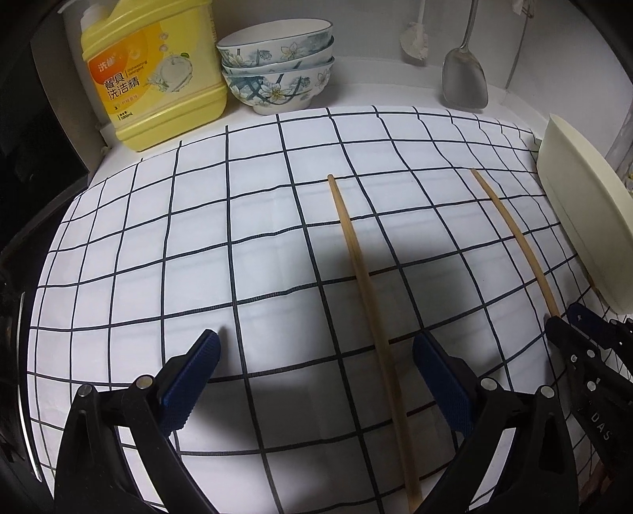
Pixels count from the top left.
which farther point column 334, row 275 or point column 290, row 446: Point column 334, row 275
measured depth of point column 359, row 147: 183 millimetres
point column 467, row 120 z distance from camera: 207 millimetres
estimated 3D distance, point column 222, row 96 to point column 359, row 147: 162 millimetres
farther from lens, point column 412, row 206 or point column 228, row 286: Point column 412, row 206
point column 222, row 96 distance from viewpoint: 201 millimetres
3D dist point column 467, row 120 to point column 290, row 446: 338 millimetres
